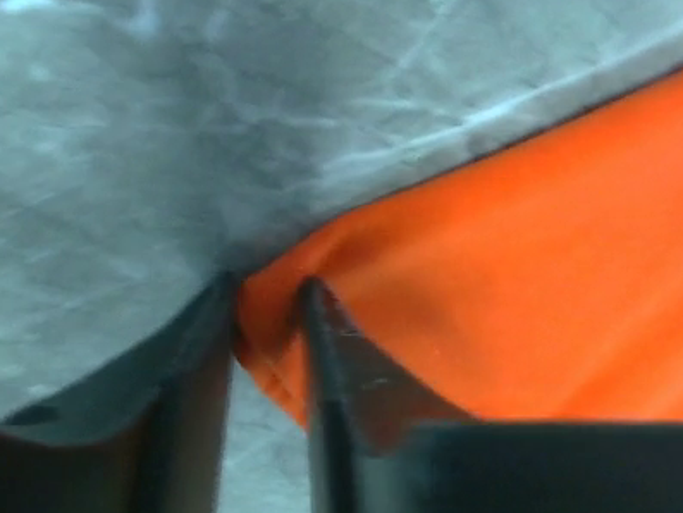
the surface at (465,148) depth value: 13.7 cm.
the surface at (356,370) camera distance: 9.4 cm.
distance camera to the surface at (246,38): 11.3 cm.
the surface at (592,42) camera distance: 12.7 cm.
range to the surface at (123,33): 10.8 cm.
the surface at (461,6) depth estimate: 11.6 cm.
